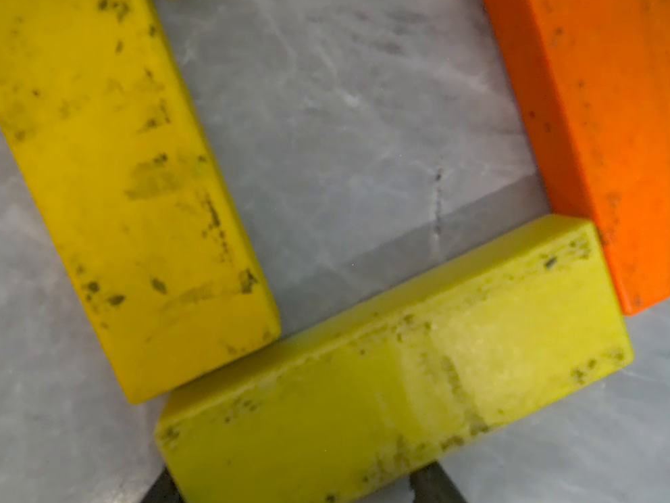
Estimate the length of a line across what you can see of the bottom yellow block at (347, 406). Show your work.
Real size ≈ 8.8 cm
Endpoints: (178, 487), (611, 281)
Size in pixels = √((611 − 178)² + (487 − 281)²) = 480 px
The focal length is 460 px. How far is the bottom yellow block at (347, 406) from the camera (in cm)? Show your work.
Depth = focal length × real size / size in pixels = 460 × 8.8 / 480 = 8.4 cm
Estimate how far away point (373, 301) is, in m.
0.09
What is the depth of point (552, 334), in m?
0.09
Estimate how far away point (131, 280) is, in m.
0.08
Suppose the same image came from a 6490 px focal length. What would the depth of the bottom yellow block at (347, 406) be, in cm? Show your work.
Depth = focal length × real size / size in pixels = 6490 × 8.8 / 480 = 119.0 cm
